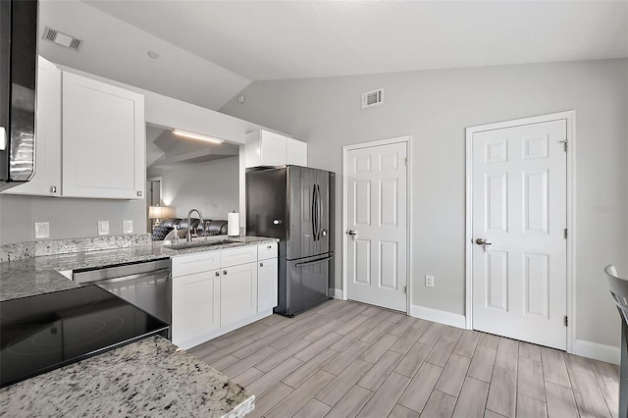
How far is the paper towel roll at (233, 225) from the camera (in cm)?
346.7
